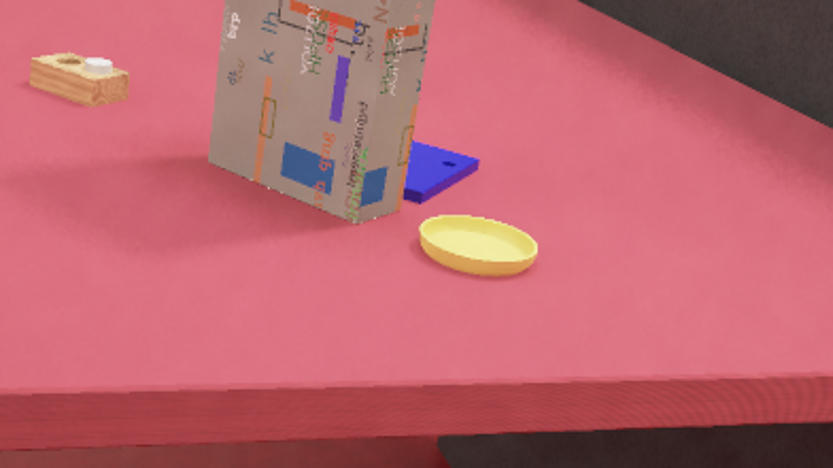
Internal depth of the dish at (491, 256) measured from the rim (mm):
8
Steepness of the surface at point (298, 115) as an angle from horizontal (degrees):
90
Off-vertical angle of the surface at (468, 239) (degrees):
88
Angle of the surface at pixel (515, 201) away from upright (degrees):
90
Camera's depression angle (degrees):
21
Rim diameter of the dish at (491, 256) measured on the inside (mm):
65
